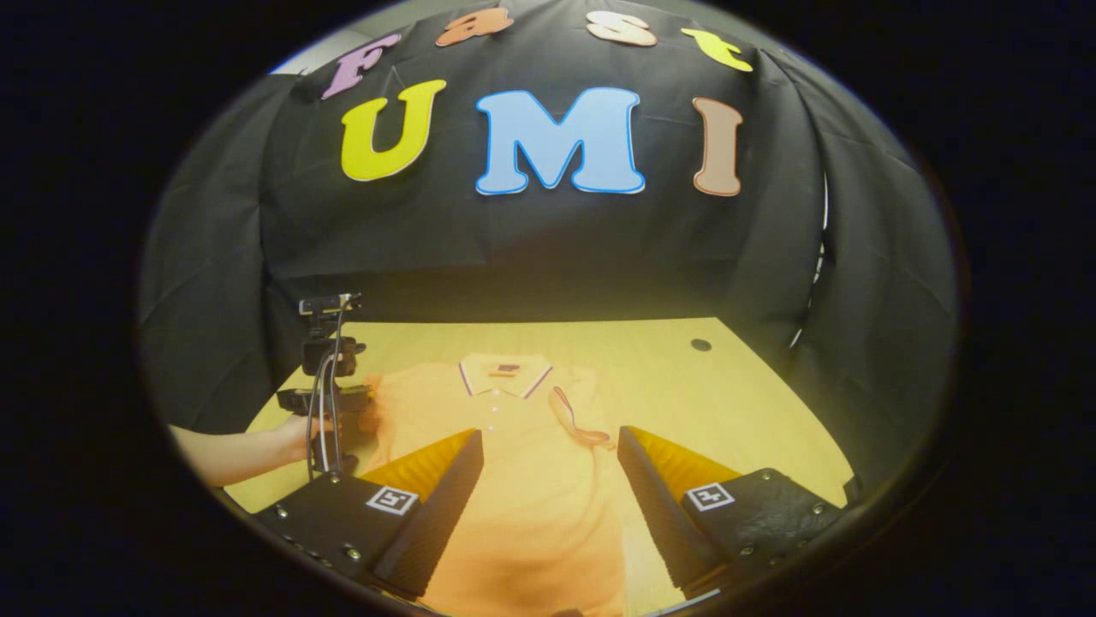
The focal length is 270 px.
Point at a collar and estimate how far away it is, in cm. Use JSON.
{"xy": [477, 365], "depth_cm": 50.8}
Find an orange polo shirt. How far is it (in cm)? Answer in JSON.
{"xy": [455, 395], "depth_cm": 43.9}
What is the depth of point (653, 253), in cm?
59.6
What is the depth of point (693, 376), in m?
0.489
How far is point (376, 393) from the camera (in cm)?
42.1
